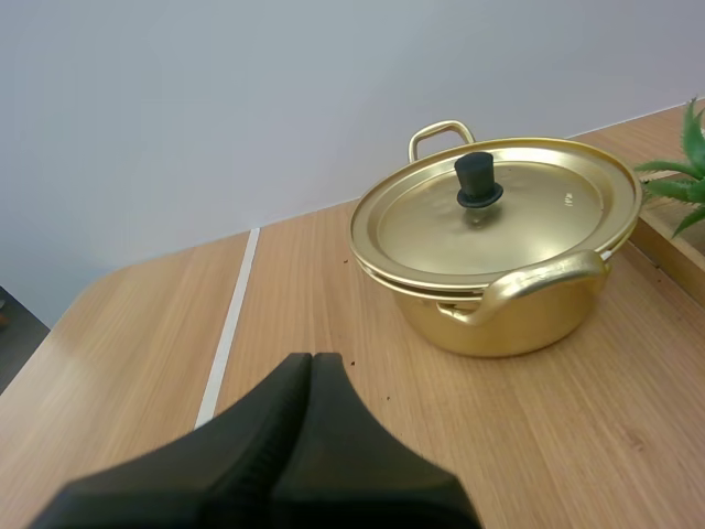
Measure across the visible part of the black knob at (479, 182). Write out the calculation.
Real span ≈ 3.2 cm
Endpoints: (477, 152), (481, 207)
Span in pixels = √((481 − 477)² + (207 − 152)²) = 55 px
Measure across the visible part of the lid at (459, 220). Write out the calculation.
Real span ≈ 16.4 cm
Endpoints: (354, 253), (629, 169)
Span in pixels = √((629 − 354)² + (253 − 169)²) = 288 px
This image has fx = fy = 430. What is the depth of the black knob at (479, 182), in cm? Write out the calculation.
Depth = focal length × real span ÷ span in pixels = 430 × 3.2 ÷ 55 = 25.0 cm
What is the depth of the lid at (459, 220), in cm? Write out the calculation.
Depth = focal length × real span ÷ span in pixels = 430 × 16.4 ÷ 288 = 24.5 cm
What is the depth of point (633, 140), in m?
0.410
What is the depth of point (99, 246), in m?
0.492
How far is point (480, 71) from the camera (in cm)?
40.7
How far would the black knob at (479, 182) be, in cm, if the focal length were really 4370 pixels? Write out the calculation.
Depth = focal length × real span ÷ span in pixels = 4370 × 3.2 ÷ 55 = 254.3 cm
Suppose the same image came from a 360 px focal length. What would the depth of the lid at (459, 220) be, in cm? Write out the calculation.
Depth = focal length × real span ÷ span in pixels = 360 × 16.4 ÷ 288 = 20.5 cm
